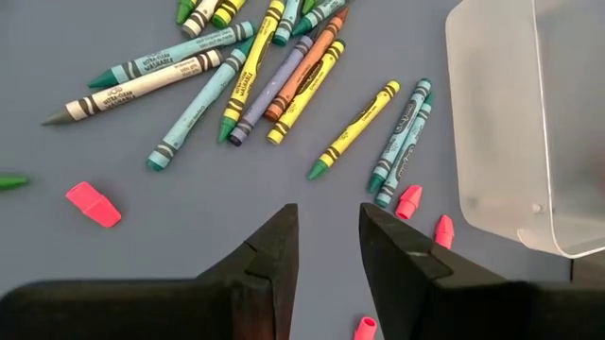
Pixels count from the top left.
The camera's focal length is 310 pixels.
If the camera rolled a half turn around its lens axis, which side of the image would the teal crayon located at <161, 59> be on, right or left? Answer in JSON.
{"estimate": "right"}
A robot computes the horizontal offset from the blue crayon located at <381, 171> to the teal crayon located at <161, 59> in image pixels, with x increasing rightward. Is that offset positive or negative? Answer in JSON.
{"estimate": "negative"}
